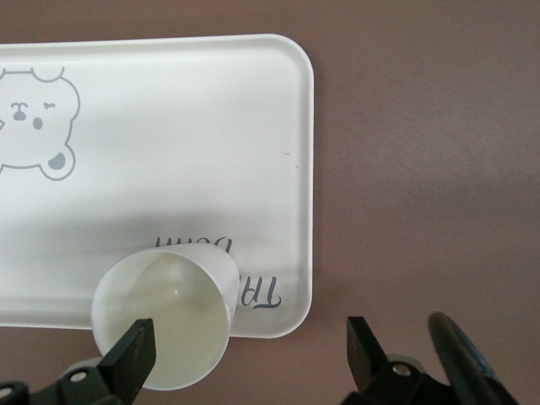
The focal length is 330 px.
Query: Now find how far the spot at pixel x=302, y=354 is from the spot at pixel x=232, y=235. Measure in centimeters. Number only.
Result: 10.6
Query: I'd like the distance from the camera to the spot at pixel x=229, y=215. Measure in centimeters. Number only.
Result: 24.8
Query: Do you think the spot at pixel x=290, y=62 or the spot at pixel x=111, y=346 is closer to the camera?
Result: spot at pixel x=111, y=346
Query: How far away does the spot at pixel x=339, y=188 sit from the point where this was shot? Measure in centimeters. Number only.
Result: 24.3
